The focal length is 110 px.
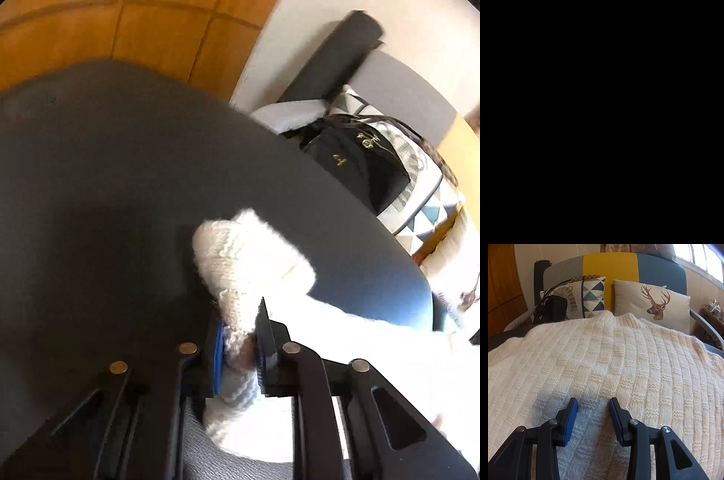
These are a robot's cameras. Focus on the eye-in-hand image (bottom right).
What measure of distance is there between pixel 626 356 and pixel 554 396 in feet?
0.338

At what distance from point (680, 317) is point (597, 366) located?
0.667 meters

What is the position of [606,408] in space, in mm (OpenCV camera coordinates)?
(1, 45, 103)

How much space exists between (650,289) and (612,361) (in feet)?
2.036

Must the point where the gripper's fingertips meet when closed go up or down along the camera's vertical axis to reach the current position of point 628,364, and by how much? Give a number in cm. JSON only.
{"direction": "up", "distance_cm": 4.3}

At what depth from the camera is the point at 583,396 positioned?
0.365ft

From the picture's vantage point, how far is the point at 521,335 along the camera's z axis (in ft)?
0.939

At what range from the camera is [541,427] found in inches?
2.29

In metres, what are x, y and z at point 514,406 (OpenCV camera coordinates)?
(-0.115, 0.055, 0.098)

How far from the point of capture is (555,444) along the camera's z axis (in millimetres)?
53

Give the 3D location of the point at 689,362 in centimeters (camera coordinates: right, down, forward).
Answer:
(13.4, -0.2, 14.2)

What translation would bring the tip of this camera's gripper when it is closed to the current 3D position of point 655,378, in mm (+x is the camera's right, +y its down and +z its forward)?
(74, -27, 2)

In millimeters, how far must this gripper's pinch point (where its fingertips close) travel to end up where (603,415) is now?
30

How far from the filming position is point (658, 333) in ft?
0.613

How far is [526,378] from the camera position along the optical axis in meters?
0.128

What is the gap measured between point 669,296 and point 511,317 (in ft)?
4.804

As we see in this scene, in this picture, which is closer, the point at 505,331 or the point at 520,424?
the point at 520,424

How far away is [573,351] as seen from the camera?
0.521 ft

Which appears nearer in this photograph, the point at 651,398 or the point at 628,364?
the point at 651,398

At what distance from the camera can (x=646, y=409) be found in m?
0.102

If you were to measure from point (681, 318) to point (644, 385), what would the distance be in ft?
2.138

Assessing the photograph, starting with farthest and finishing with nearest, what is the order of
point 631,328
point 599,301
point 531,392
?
1. point 599,301
2. point 631,328
3. point 531,392

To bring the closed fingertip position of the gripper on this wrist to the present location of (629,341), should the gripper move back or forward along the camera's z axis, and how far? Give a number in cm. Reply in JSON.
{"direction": "forward", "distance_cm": 4.6}

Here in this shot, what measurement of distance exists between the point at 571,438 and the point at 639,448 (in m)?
0.066

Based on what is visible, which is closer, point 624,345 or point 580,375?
point 580,375

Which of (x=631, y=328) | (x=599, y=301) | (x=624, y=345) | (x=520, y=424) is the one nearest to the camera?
(x=520, y=424)

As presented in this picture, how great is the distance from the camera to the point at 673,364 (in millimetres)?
141
